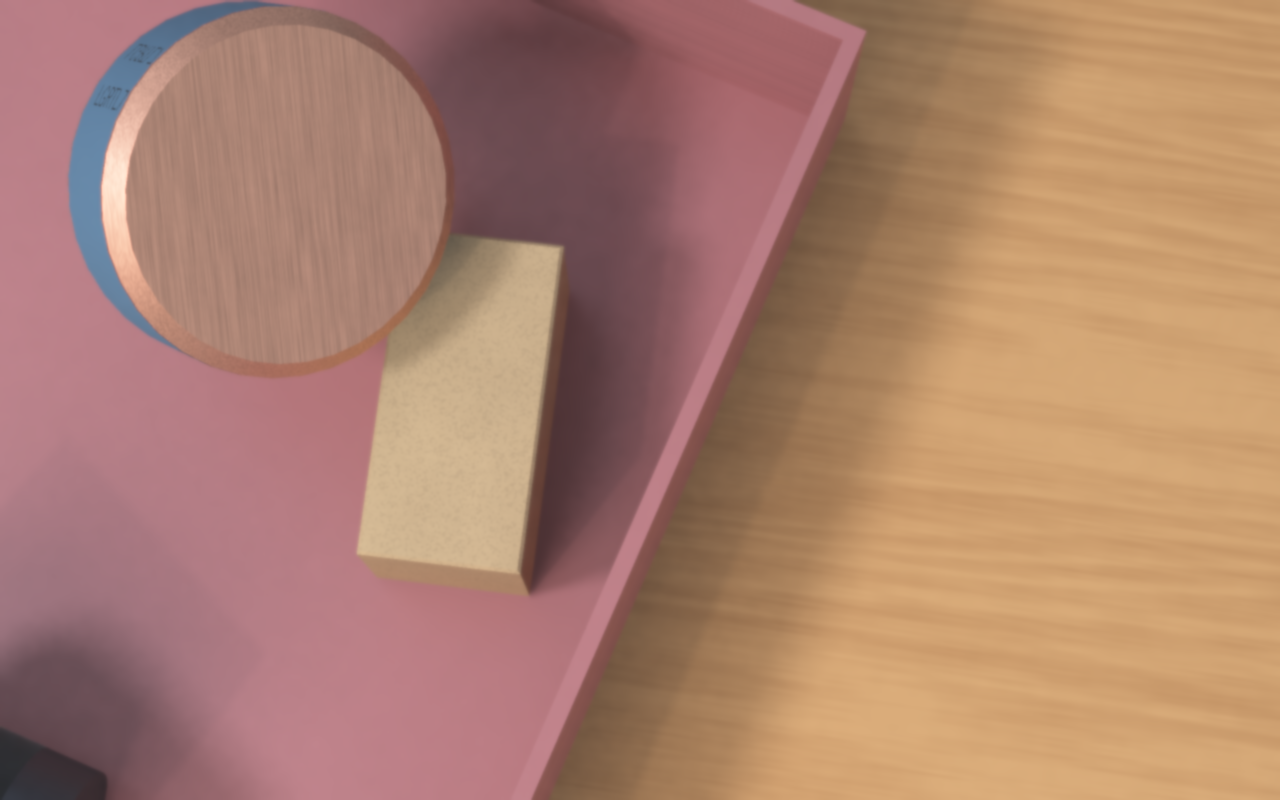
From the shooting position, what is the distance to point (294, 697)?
702 mm

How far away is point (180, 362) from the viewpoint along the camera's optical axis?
718 millimetres

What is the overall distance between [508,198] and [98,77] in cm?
11.4

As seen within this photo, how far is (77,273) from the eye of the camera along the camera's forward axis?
72.2 centimetres

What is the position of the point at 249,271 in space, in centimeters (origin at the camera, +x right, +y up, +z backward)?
(-8.8, 2.9, -62.4)

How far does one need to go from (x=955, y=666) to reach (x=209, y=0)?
263 millimetres

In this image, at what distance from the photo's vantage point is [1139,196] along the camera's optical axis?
727mm

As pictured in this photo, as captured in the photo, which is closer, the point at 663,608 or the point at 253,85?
the point at 253,85

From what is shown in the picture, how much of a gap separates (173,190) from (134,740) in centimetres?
16.1

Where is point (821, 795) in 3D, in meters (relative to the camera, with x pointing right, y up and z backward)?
(0.046, -0.100, -0.700)

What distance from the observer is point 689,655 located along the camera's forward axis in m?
0.71

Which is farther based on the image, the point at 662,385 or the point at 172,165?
the point at 662,385

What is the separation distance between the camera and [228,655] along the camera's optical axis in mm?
704

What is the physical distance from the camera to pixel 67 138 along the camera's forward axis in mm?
729

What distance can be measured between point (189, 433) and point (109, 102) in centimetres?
12.3

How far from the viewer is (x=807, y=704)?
0.70m
